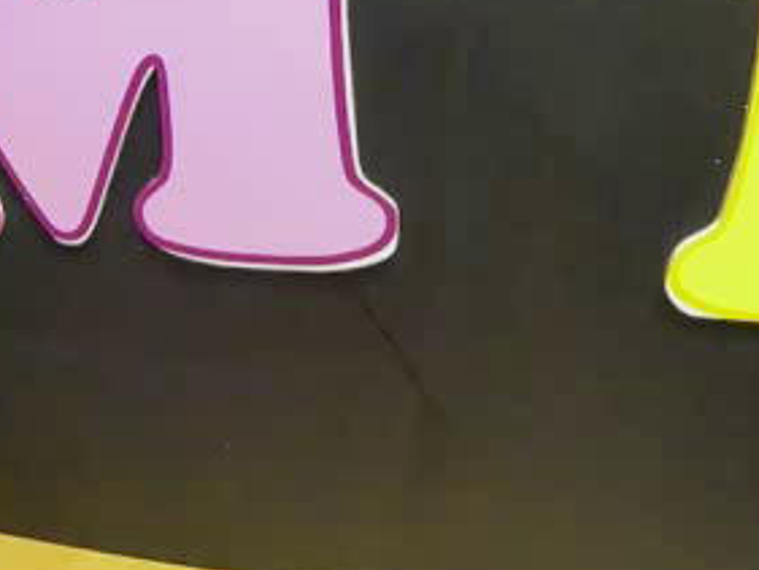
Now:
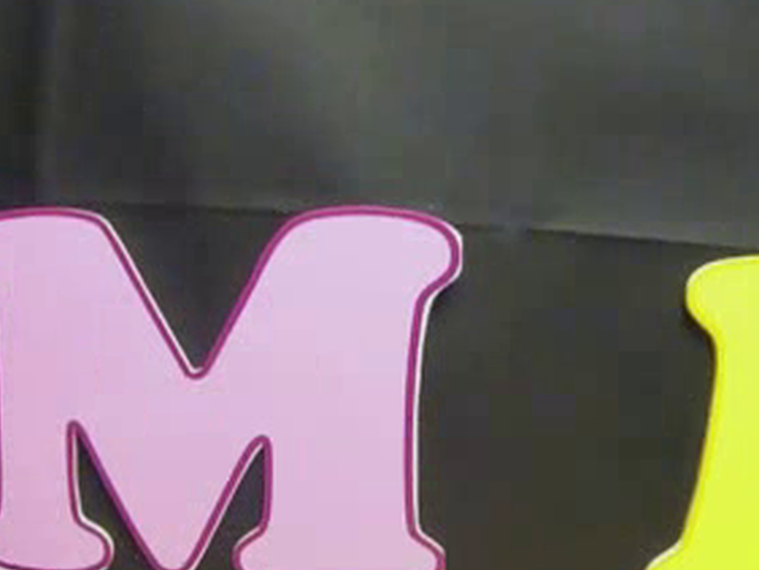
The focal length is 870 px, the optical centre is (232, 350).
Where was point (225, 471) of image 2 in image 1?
[114, 103]
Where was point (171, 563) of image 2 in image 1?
[66, 224]
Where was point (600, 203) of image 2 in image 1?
out of view
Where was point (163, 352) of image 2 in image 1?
out of view
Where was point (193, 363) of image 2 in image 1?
out of view
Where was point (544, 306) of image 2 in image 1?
out of view
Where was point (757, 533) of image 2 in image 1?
out of view
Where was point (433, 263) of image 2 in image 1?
out of view
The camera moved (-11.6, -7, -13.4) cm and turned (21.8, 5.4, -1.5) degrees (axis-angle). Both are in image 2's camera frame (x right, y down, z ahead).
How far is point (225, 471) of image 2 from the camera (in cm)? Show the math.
Same point in image 1: (114, 103)
Lens distortion: too large to triangulate
Estimated depth ≈ 67.8 cm
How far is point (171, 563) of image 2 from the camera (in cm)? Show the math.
Same point in image 1: (66, 224)
Lens distortion: too large to triangulate
Estimated depth ≈ 69.5 cm
